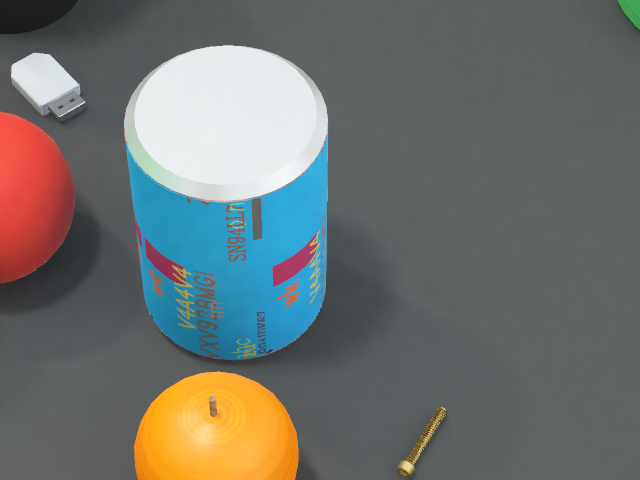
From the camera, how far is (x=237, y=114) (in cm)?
68.1

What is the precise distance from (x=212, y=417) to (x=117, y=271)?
0.126m

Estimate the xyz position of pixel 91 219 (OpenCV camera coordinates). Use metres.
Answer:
(-0.096, -0.009, 0.790)

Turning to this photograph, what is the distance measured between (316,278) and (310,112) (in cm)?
8.1

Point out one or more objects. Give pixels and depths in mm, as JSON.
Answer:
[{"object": "bolt", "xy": [421, 443], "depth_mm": 720}, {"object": "can", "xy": [230, 199], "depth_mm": 662}]

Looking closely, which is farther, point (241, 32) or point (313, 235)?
point (241, 32)

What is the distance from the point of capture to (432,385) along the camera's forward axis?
742 millimetres

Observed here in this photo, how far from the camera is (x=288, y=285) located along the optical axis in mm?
716

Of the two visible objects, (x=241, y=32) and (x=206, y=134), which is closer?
(x=206, y=134)

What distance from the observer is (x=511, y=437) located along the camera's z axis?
0.727 meters

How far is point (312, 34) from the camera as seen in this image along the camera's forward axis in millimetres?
854

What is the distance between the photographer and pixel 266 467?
0.667m

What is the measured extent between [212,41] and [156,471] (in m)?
0.251

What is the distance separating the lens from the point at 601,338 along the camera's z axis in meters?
0.755

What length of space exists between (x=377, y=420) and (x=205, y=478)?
95 mm

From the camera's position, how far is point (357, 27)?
857 millimetres

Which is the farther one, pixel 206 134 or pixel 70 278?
pixel 70 278

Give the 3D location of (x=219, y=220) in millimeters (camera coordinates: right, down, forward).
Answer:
(-36, -7, 671)
